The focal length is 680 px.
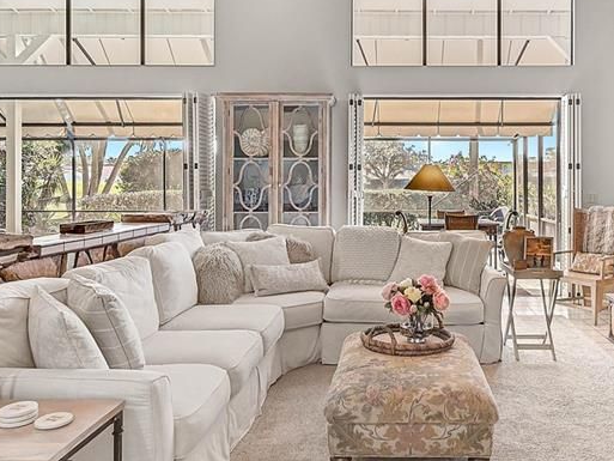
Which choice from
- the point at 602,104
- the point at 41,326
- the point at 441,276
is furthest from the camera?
the point at 602,104

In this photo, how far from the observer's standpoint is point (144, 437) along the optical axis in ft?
8.36

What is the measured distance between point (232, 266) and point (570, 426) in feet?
7.93

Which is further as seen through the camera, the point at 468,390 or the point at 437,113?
the point at 437,113

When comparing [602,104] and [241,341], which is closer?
[241,341]

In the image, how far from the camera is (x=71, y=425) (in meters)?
2.29

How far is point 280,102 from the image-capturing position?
6.76 metres

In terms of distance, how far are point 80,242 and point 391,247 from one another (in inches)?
88.9

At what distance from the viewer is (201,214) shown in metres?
6.68

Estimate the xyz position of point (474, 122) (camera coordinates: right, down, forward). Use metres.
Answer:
(2.44, -1.57, 9.54)

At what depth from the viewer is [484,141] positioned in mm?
9629

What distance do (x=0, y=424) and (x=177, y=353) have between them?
121 centimetres

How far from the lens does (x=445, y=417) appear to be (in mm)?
2924

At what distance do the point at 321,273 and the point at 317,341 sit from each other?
0.57m

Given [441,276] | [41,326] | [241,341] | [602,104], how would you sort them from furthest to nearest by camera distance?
[602,104] → [441,276] → [241,341] → [41,326]

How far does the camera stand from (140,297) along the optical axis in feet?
12.3

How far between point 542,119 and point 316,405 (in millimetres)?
6732

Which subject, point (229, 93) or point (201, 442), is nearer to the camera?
point (201, 442)

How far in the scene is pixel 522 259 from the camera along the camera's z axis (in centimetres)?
476

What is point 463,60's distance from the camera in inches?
269

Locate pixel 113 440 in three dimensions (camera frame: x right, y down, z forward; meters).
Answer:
(-0.65, 0.72, 2.53)

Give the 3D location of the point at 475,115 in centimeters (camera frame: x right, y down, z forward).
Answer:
(244, -166, 947)

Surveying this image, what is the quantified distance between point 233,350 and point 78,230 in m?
1.55
